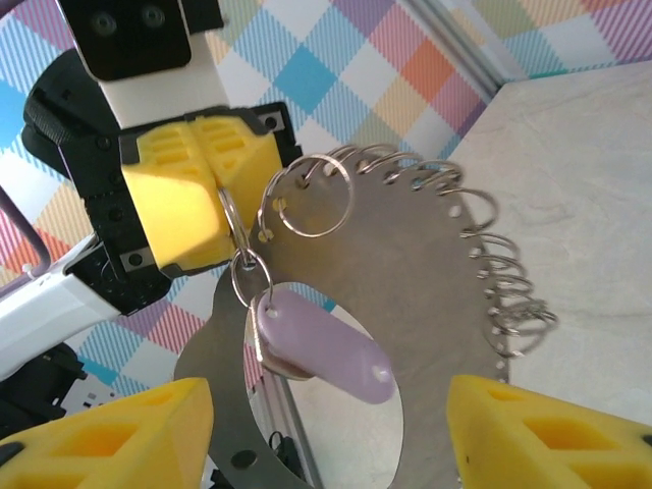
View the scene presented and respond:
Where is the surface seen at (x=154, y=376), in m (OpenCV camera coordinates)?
(-0.327, 0.256, 0.780)

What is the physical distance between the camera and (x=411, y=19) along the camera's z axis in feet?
2.441

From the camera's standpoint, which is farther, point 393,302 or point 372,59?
point 372,59

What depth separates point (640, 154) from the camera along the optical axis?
447 millimetres

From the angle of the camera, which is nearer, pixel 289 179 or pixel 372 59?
pixel 289 179

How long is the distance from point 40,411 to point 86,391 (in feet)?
0.188

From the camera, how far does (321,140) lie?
756mm

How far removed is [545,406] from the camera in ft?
0.237

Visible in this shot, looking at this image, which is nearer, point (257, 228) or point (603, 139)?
point (257, 228)

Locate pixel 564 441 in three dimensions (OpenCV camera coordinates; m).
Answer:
(0.043, 0.035, 0.070)

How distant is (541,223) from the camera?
1.641ft

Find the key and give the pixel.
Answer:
(326, 351)

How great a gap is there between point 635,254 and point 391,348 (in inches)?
15.35

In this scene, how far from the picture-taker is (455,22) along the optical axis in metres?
0.740

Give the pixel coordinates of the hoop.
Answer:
(315, 196)

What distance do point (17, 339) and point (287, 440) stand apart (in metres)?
0.434

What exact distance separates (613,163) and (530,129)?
18.0 centimetres

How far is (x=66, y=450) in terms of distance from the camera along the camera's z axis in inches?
2.56

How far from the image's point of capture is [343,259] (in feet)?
0.389
